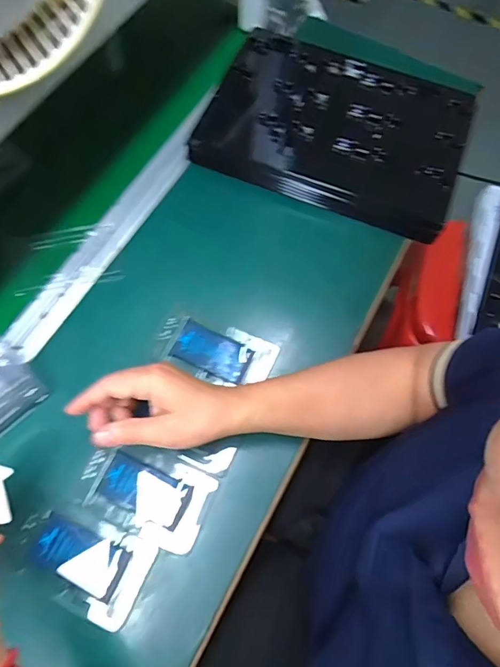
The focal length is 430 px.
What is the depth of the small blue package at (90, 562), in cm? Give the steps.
Opposite edges: (21, 528), (142, 586)
Physical span ≈ 12.3 cm
Span in the image = √((142 - 21)² + (586 - 528)²) = 134 px
Depth = focal length · physical span / span in the image = 430 · 12.3 / 134 = 39.5 cm
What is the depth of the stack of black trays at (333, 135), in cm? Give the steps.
Opposite edges: (217, 90), (458, 173)
Physical span ≈ 33.6 cm
Span in the image = √((458 - 217)² + (173 - 90)²) = 255 px
Depth = focal length · physical span / span in the image = 430 · 33.6 / 255 = 56.7 cm
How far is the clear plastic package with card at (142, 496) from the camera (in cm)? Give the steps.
Opposite edges: (86, 464), (201, 520)
Physical span ≈ 12.4 cm
Span in the image = √((201 - 86)² + (520 - 464)²) = 128 px
Depth = focal length · physical span / span in the image = 430 · 12.4 / 128 = 41.7 cm
